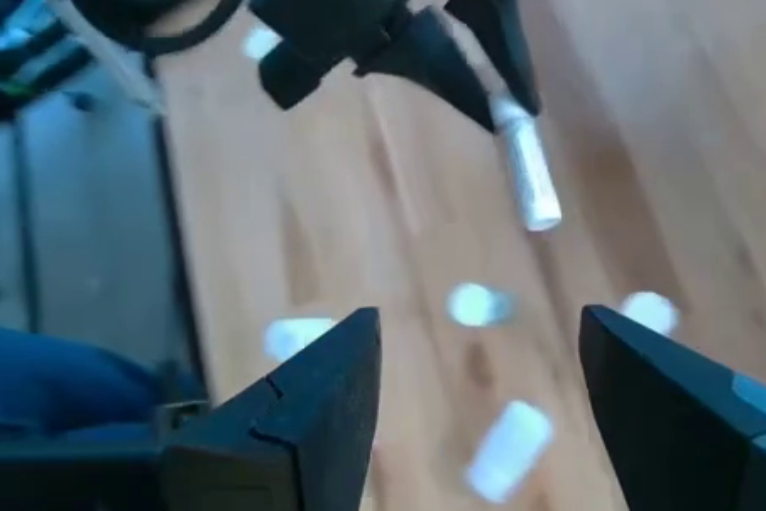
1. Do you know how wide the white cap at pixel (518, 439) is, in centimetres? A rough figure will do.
Looks like 4 cm.
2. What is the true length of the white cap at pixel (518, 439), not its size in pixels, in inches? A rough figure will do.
Roughly 3 in.
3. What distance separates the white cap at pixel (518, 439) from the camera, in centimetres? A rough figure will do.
Close to 37 cm.
